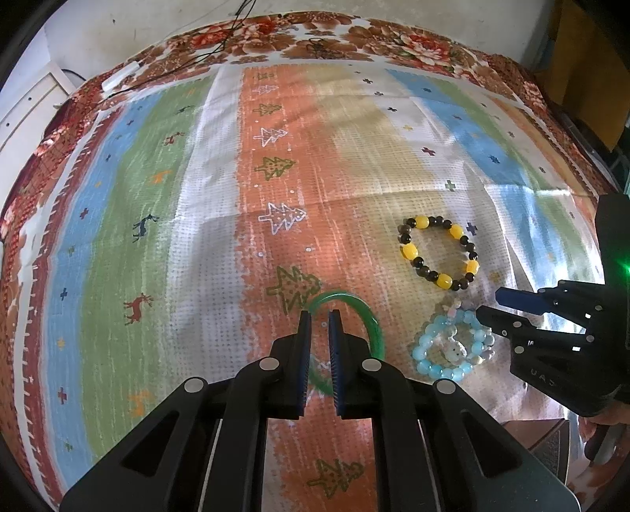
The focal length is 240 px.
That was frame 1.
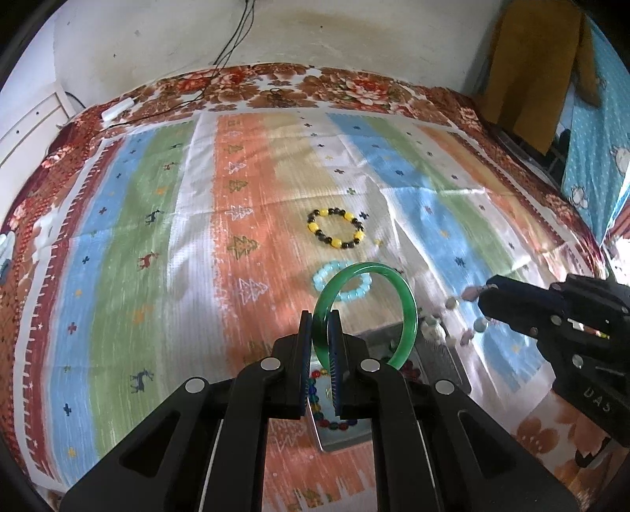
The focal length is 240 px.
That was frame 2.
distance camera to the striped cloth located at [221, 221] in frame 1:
20.5 cm.
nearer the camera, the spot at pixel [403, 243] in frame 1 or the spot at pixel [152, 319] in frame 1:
The spot at pixel [152, 319] in frame 1.
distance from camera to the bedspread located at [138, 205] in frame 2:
32.3 cm.
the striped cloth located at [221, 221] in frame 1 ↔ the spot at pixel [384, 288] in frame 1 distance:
15.4 cm.
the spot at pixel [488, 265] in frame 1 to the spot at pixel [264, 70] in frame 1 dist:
50.0 cm.
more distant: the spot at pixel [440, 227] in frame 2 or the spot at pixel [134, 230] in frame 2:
The spot at pixel [440, 227] in frame 2.
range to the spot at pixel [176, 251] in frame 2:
28.4 cm.
